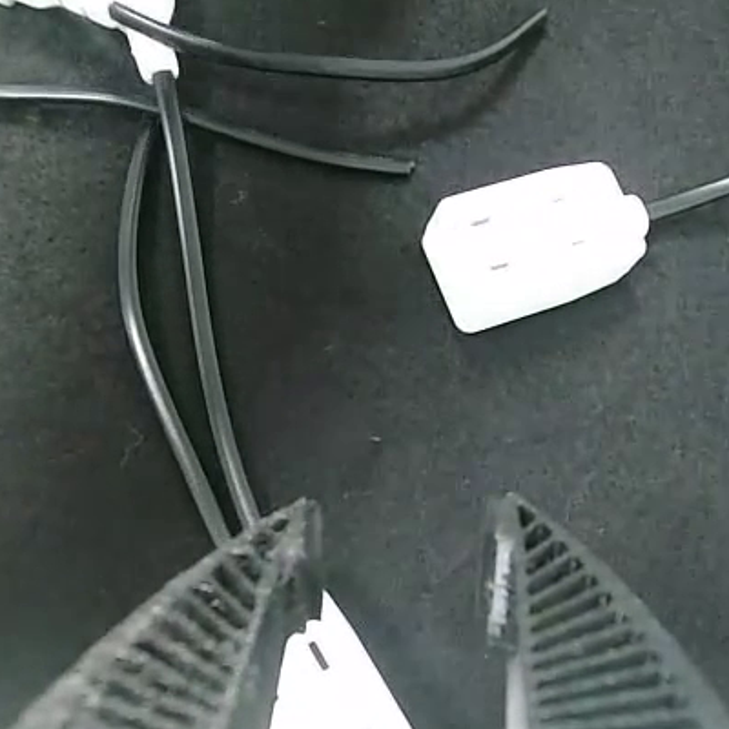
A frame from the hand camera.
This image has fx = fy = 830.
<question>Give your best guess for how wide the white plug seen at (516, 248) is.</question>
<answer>About 3.2 cm</answer>
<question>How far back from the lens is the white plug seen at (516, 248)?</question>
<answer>About 19.6 cm</answer>
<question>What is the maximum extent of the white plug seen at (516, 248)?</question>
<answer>About 5.5 cm</answer>
